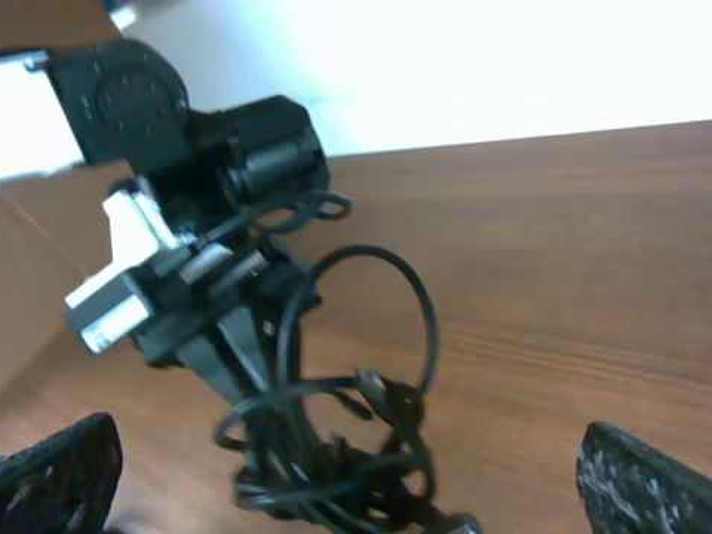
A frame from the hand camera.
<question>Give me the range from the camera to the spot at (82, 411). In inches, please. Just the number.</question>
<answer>28.6</answer>
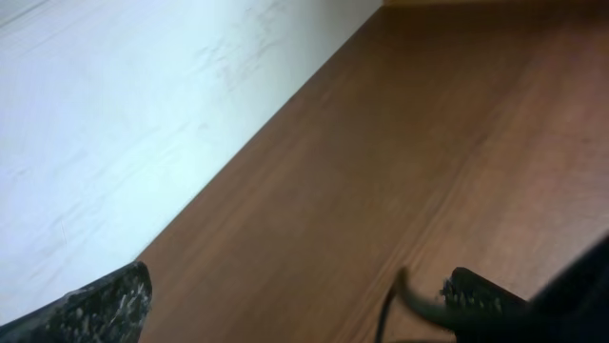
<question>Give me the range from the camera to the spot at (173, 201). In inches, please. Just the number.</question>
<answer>22.9</answer>
